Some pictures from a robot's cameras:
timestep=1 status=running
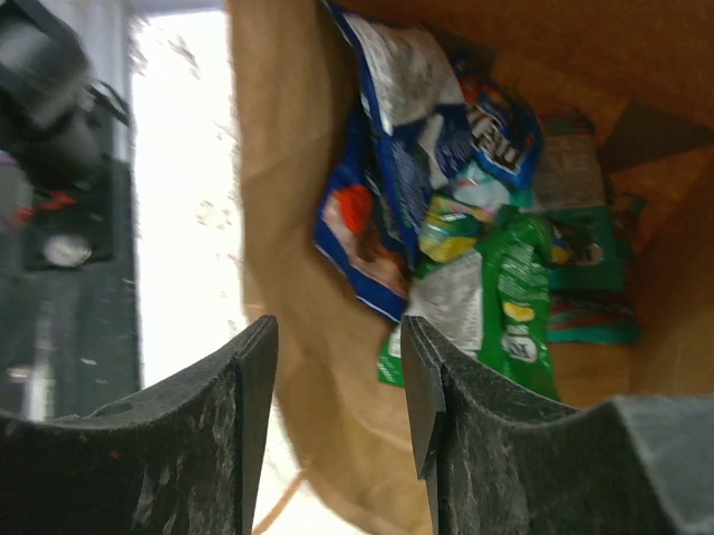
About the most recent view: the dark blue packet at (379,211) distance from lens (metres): 0.29
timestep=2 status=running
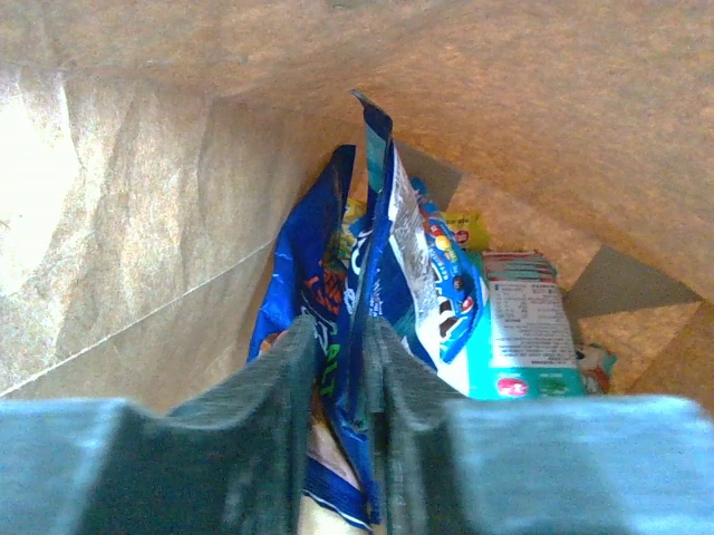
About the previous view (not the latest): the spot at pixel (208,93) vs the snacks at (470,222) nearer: snacks at (470,222)
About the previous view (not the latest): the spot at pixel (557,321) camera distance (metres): 0.29
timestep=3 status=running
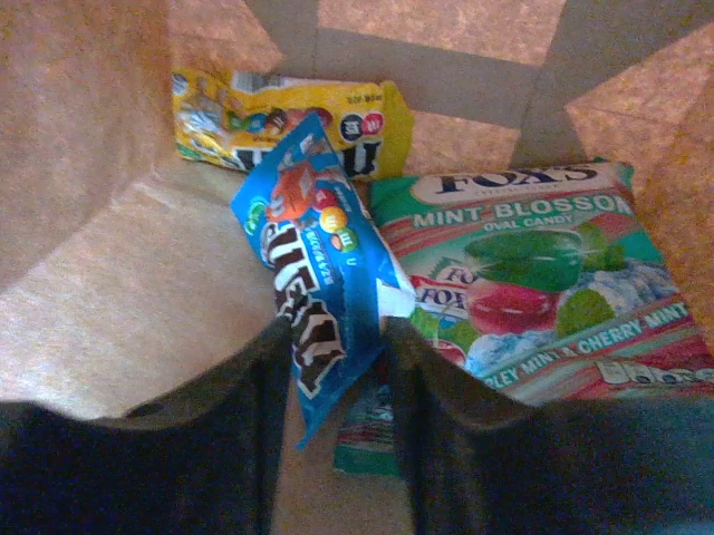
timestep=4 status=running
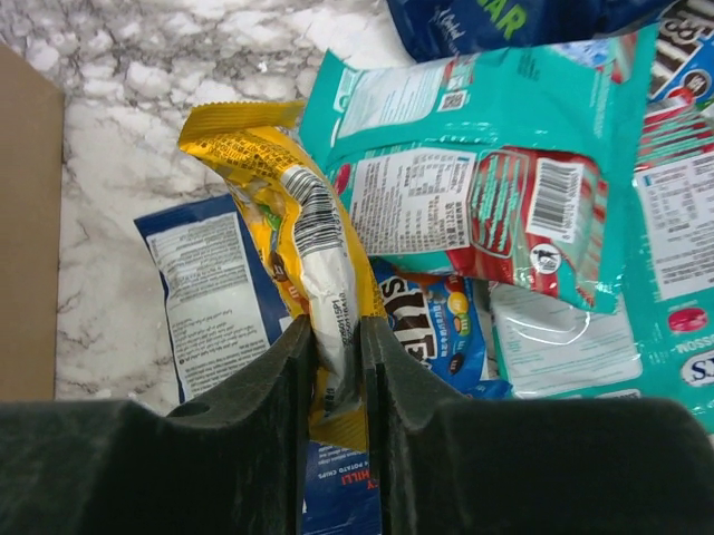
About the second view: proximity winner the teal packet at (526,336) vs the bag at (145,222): bag
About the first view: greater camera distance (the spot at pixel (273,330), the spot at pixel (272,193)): spot at pixel (272,193)
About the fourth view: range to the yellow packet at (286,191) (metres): 0.14
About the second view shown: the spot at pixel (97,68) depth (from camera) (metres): 0.09
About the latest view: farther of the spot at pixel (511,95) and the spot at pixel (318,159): spot at pixel (318,159)
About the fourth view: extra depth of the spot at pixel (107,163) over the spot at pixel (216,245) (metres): 0.05
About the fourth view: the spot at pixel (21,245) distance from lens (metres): 0.24
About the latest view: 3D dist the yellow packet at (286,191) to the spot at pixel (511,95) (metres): 0.12
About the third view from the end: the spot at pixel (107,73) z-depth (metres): 0.09
